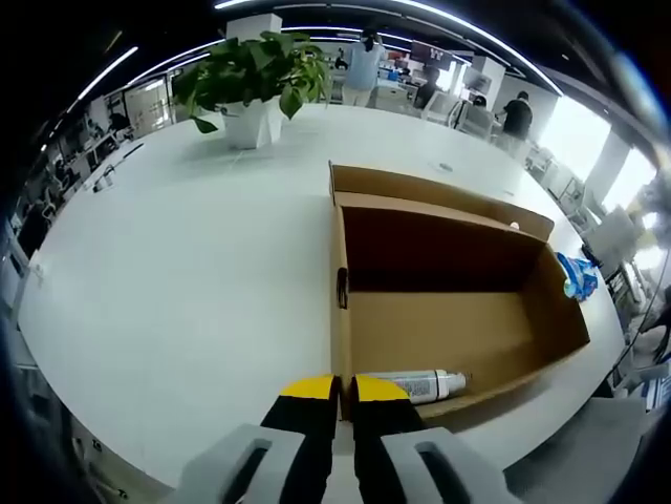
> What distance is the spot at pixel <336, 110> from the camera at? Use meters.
0.69 meters
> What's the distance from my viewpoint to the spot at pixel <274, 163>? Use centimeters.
39 centimeters
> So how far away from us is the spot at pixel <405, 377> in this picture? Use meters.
0.16 meters
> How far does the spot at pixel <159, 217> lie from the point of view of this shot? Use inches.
11 inches
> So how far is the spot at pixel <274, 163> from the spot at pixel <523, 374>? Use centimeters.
54 centimeters
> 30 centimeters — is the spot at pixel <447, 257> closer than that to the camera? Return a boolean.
true
